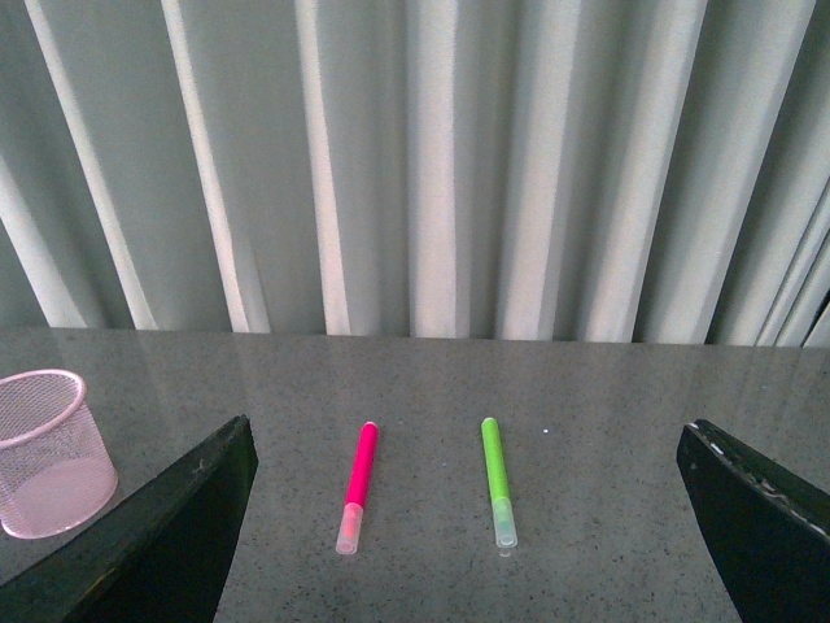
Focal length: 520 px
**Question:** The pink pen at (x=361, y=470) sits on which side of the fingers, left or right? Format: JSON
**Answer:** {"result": "left"}

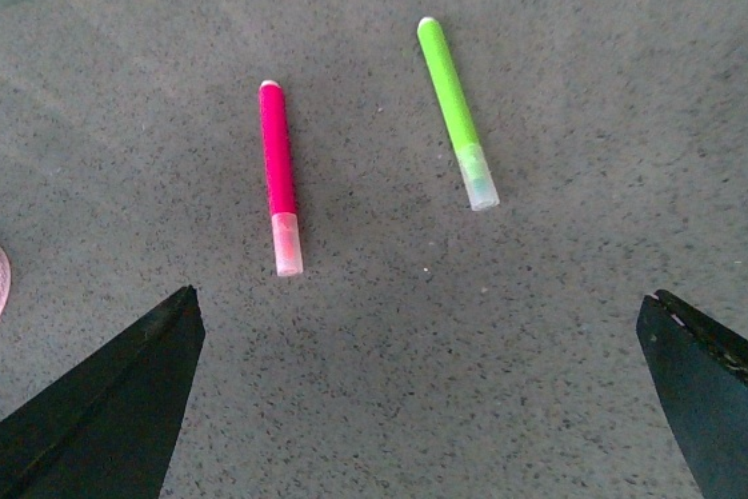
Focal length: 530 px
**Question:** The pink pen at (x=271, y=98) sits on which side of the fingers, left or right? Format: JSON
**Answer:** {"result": "left"}

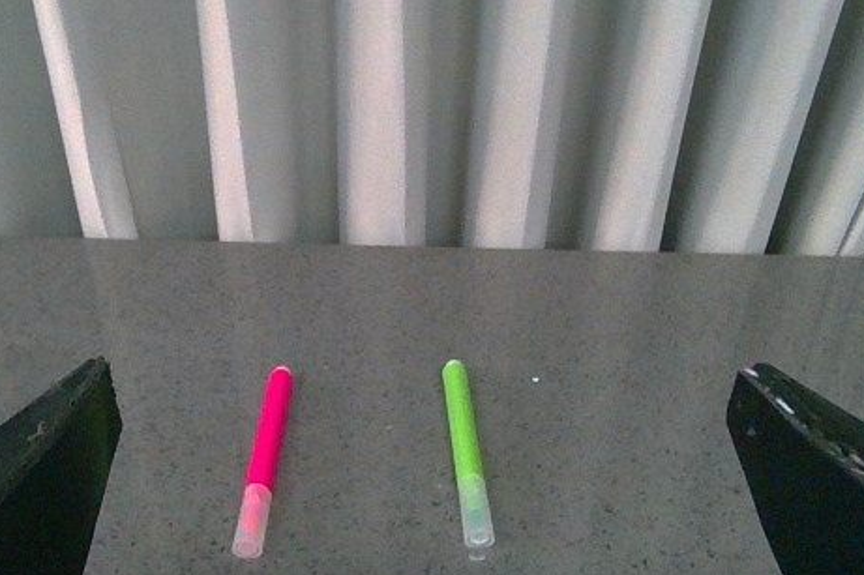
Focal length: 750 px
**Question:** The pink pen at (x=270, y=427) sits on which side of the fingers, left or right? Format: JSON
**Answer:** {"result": "left"}

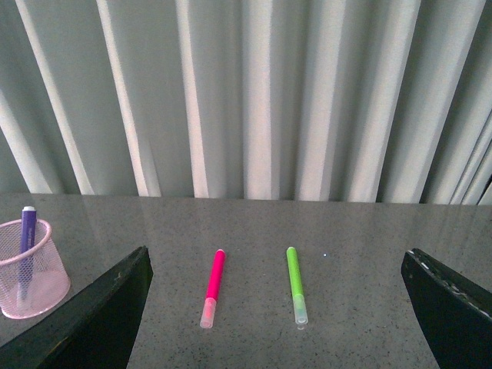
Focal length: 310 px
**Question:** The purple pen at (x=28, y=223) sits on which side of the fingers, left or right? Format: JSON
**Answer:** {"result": "left"}

